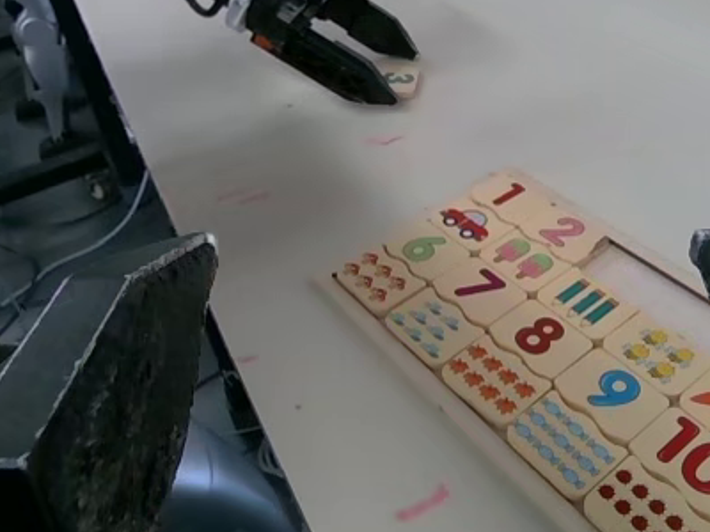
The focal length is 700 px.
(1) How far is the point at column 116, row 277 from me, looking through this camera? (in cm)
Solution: 7.7
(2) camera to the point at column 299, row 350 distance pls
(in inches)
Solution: 11.9
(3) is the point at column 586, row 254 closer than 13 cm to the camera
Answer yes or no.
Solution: no
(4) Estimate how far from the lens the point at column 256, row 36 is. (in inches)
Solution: 17.0
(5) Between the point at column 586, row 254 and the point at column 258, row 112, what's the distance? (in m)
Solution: 0.235
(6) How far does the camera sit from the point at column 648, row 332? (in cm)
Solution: 27.8
